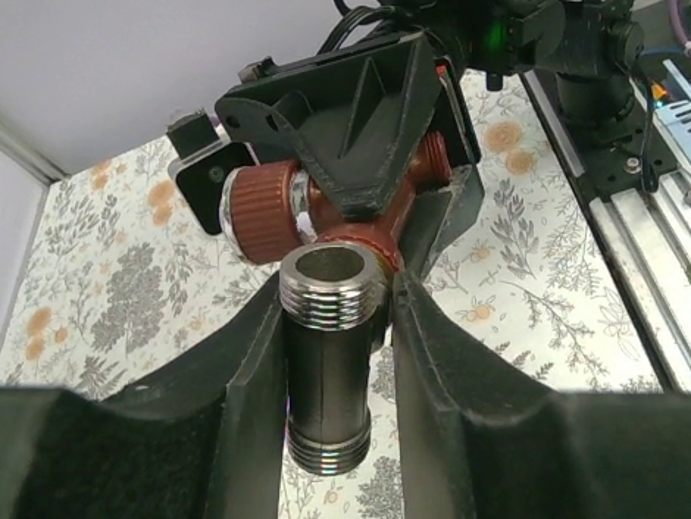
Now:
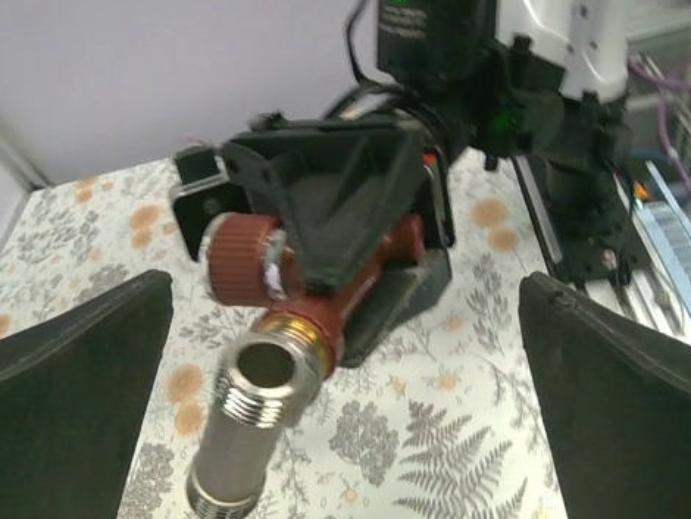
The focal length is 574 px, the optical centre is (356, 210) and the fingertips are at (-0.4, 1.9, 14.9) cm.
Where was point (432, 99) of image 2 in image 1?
[425, 18]
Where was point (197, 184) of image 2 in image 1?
[197, 154]
